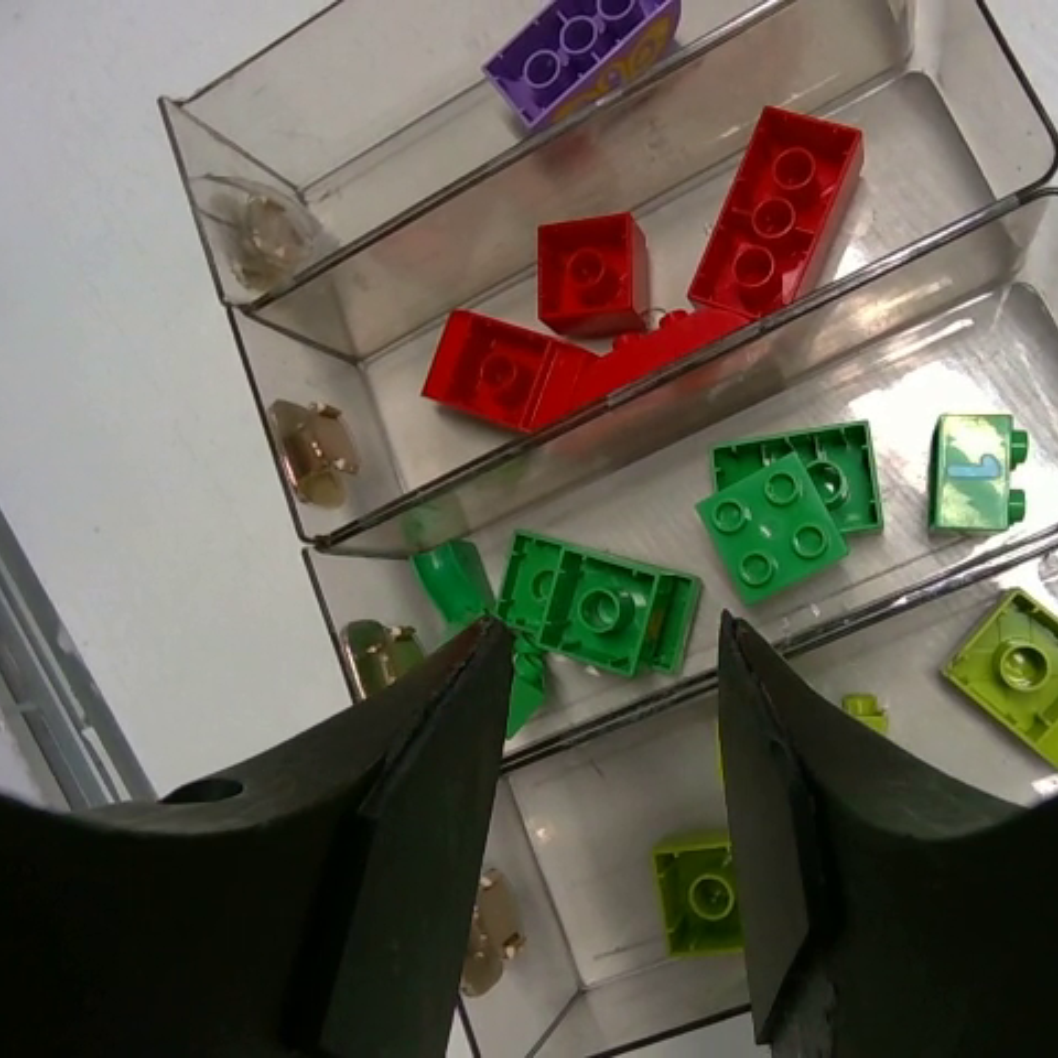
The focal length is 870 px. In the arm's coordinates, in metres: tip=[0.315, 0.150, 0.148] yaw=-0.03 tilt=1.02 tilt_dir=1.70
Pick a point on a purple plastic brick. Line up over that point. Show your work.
Purple plastic brick: pixel (583, 49)
Spot straight below the gripper: (735, 640)
Error right in the image ≈ -0.045 m
Error up in the image ≈ 0.193 m
Image right, in the arm's axes = (cos(yaw), sin(yaw)) = (cos(-0.03), sin(-0.03)) = (1.000, -0.030)
Image up, in the arm's axes = (-sin(yaw), cos(yaw)) = (0.030, 1.000)
Move = error right × image right + error up × image up = -0.045 × (1.000, -0.030) + 0.193 × (0.030, 1.000) = (-0.039, 0.194) m
Goal = tip + move = (0.315, 0.150) + (-0.039, 0.194) = (0.276, 0.344) m
Distance to move = √((-0.039)² + 0.194²) = 0.198 m
Lined up to begin with (within 0.02 m)? 0.198 ≥ 0.02, so no
